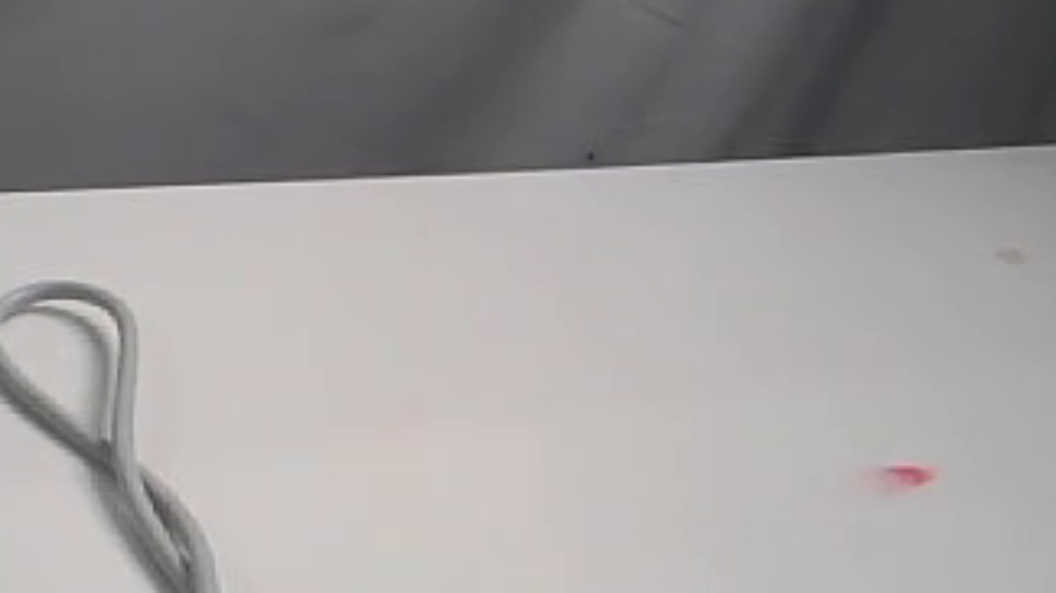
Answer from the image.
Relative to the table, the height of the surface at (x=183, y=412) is 0 cm.
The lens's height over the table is 27 cm.
